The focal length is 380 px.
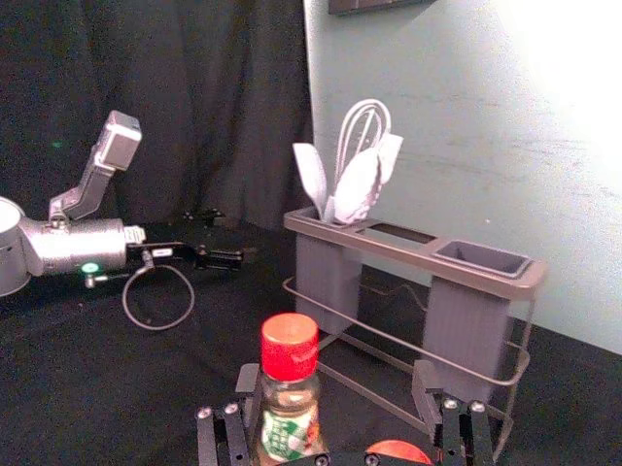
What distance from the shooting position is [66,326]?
481 mm

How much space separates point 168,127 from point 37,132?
24.8 cm

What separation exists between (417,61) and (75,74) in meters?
0.69

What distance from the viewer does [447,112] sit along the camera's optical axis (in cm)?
81.6

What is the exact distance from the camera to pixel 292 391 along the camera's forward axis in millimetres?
201

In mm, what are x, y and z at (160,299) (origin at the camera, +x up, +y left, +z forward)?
(-94, 213, 544)

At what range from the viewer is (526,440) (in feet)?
1.12

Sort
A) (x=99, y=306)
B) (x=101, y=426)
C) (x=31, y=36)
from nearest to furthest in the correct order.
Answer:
(x=101, y=426) → (x=99, y=306) → (x=31, y=36)

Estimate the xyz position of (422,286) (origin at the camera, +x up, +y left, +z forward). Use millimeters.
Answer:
(-85, -178, 610)

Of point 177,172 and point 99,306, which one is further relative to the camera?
point 177,172

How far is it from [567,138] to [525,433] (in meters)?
0.56

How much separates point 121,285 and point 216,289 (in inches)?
5.52

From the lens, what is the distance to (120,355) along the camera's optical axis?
43.2 cm

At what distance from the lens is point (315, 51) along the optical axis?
3.293 ft

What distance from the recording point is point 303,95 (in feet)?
3.16

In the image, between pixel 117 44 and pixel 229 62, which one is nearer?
pixel 117 44

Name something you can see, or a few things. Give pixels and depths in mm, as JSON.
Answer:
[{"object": "bottle", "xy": [291, 388], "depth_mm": 200}]

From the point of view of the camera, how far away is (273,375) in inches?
7.85
